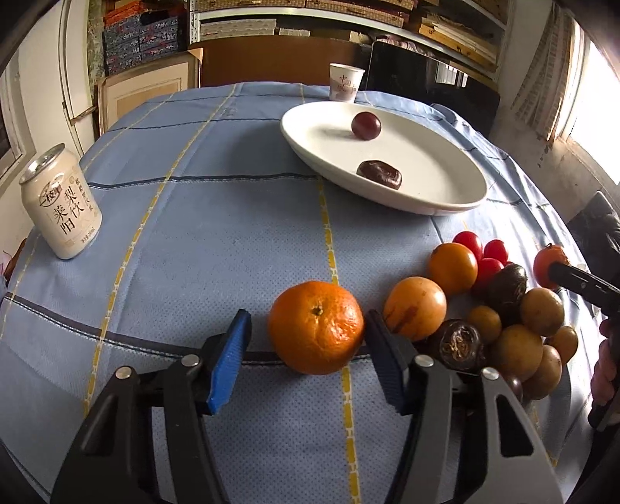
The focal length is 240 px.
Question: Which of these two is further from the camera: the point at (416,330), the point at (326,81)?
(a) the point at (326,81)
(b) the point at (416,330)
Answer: (a)

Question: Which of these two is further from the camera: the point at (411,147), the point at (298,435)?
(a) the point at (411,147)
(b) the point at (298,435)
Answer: (a)

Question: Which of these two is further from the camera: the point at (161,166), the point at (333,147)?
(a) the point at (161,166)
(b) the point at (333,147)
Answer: (b)

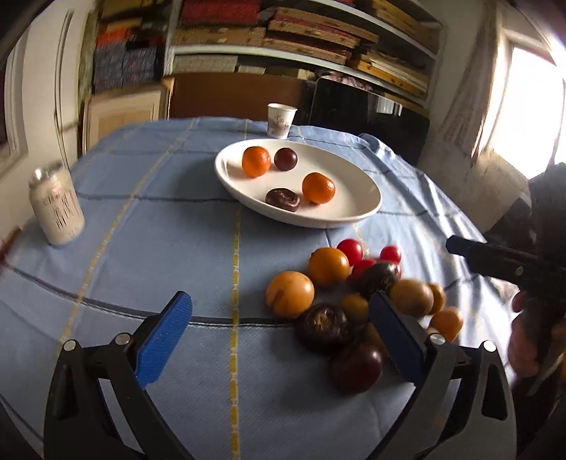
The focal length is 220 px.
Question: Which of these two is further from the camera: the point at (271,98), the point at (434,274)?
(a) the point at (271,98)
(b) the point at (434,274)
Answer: (a)

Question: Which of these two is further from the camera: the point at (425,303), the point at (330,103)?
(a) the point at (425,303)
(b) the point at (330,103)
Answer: (b)

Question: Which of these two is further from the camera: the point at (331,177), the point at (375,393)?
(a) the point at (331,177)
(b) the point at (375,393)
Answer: (a)

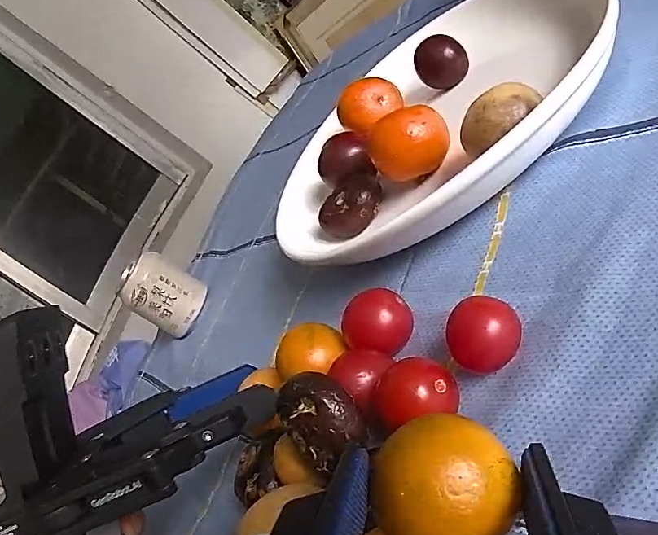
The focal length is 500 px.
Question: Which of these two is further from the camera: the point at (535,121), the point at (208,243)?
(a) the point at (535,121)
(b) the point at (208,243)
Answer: (b)

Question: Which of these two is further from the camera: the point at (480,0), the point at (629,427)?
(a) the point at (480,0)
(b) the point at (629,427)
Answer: (a)

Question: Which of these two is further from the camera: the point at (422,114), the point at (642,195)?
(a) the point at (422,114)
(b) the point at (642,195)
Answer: (a)

